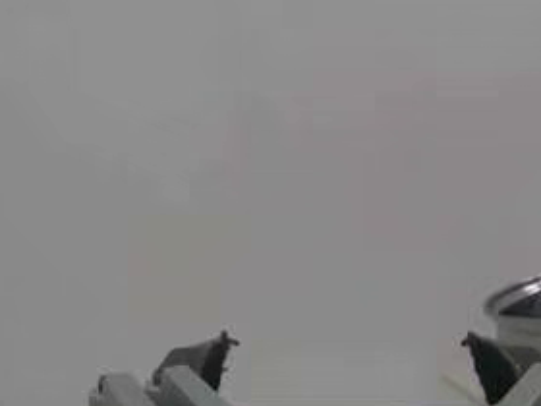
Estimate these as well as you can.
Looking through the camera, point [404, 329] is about 64.8cm away.
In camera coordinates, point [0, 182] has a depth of 63.8cm.
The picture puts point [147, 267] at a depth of 64.3cm.
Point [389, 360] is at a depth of 64.9cm.
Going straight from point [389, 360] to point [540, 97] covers 31.5cm.
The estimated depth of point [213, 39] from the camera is 63.6cm.
